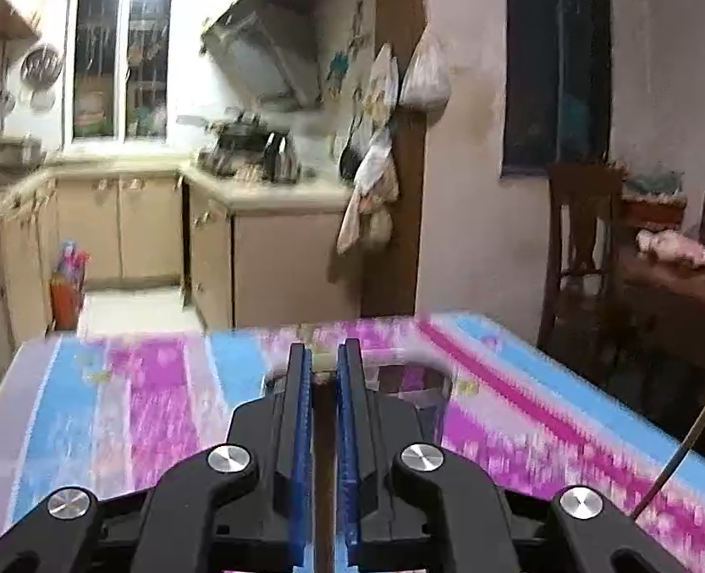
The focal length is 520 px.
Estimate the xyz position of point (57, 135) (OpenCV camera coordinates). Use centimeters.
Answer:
(-194.6, -95.2, 294.6)

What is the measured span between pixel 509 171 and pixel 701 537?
1.681m

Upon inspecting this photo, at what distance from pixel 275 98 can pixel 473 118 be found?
4.352 ft

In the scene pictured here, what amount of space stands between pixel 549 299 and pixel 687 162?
0.944 meters

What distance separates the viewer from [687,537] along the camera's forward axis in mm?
378

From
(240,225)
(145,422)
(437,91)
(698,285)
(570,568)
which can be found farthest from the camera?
(240,225)

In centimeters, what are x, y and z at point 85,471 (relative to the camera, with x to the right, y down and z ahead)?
(-26.0, 19.2, 44.9)

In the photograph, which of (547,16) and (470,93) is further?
(547,16)

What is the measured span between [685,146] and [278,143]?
1.875 m

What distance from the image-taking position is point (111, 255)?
9.691 ft

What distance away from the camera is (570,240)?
6.780 ft

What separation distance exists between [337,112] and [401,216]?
71.6cm

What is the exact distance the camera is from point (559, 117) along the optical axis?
2.046 m

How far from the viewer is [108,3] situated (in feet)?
9.559

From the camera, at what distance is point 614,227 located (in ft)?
6.733

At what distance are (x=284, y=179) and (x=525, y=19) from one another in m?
1.215

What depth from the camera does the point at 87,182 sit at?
276.6 cm

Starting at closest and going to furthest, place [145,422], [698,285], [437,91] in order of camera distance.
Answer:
[145,422] → [698,285] → [437,91]

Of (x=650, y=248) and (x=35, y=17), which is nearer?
(x=650, y=248)

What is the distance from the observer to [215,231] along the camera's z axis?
2.035m

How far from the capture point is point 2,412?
505 mm

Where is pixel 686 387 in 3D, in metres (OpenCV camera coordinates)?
(1.222, 0.405, 1.608)

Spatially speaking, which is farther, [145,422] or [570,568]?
[145,422]
